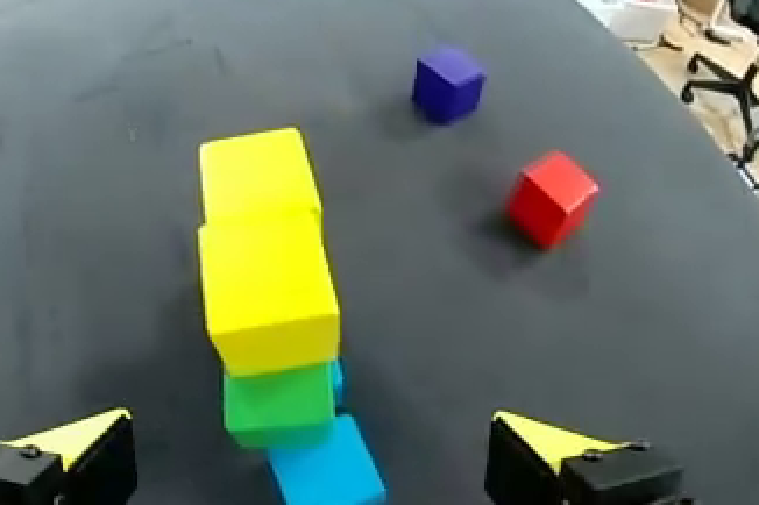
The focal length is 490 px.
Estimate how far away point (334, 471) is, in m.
0.14
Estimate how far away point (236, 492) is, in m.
0.17
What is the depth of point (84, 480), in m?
0.08
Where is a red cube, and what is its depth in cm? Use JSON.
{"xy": [552, 196], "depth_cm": 20.4}
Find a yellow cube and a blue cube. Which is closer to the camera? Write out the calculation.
Yellow cube: pixel (268, 282), depth ≈ 11.3 cm
Blue cube: pixel (329, 480), depth ≈ 14.0 cm
Depths: 11.3 < 14.0
Closer to the camera: yellow cube
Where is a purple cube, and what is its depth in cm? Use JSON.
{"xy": [450, 77], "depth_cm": 25.3}
